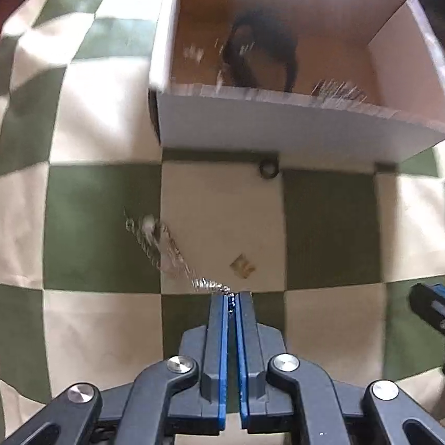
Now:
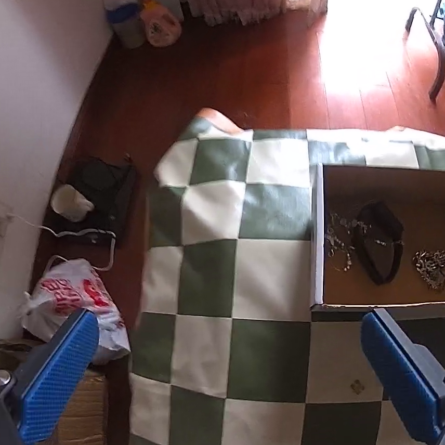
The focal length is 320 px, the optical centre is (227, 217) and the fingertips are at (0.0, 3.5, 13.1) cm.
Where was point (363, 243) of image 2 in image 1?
[242, 61]
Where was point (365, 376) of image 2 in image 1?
[255, 249]
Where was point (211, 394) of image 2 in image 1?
[26, 286]
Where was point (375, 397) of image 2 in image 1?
[272, 284]
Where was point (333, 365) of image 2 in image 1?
[201, 231]
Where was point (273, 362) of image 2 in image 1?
[106, 226]
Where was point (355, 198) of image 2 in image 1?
[232, 9]
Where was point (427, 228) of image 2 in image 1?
[332, 61]
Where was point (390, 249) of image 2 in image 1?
[281, 75]
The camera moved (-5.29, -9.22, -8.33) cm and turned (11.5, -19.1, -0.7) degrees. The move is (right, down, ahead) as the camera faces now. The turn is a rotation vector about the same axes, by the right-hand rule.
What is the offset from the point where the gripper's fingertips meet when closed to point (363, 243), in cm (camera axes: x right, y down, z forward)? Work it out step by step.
Match in image 1: (242, 61)
Lens distortion: too large to triangulate
Depth ~ 28.3 cm
Right of the camera ~ 12.8 cm
Down from the camera ~ 2.5 cm
Offset = (right, down, depth) - fingertips = (12.8, 2.5, 28.3) - (0.0, 3.5, 13.1) = (12.8, -1.0, 15.2) cm
Between the fingers? no
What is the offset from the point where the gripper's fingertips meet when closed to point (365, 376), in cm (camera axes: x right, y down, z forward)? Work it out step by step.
Match in image 1: (255, 249)
Lens distortion: too large to triangulate
Depth ~ 25.3 cm
Right of the camera ~ 13.0 cm
Down from the camera ~ 15.0 cm
Offset = (right, down, depth) - fingertips = (13.0, 15.0, 25.3) - (0.0, 3.5, 13.1) = (13.0, 11.5, 12.2) cm
Between the fingers? no
